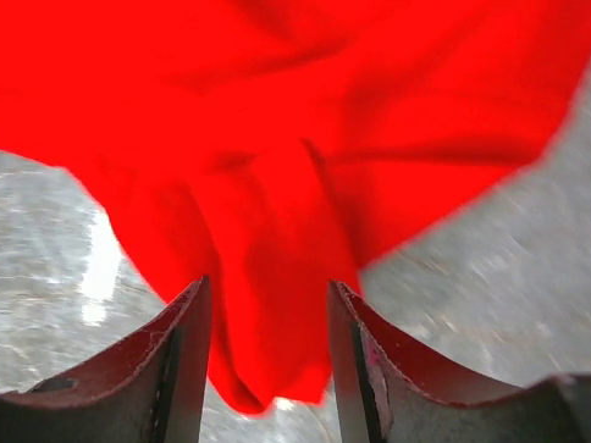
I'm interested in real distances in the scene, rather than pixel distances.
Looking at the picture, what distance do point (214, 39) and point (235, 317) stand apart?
108 mm

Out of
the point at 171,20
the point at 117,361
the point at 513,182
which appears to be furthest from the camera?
the point at 513,182

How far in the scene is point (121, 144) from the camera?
7.58 inches

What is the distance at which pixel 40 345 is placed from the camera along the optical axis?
0.709ft

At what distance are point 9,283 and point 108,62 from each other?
0.361 ft

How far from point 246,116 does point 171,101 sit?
0.03 meters

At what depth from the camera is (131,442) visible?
63 mm

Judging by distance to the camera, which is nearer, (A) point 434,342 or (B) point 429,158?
(B) point 429,158

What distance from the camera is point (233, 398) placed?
0.19 meters

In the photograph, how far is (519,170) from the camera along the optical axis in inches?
7.68

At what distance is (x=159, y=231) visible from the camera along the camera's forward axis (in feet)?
0.65

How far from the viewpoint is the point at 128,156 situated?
0.635ft

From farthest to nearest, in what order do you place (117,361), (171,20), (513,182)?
1. (513,182)
2. (171,20)
3. (117,361)

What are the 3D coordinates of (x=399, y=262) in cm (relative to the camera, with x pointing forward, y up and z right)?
(20.8, -1.8, 4.5)

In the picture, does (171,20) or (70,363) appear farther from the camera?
(70,363)

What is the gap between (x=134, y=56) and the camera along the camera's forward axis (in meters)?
0.18

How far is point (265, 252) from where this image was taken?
19.0 centimetres

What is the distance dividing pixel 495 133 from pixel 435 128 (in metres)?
0.02

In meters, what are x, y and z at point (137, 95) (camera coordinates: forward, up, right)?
(0.188, 0.050, -0.063)

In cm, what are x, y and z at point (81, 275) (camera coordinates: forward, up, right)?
(20.9, -2.4, -9.6)

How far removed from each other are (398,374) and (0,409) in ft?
0.19

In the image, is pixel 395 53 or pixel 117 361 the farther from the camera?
pixel 395 53

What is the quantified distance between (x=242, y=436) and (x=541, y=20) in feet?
0.72
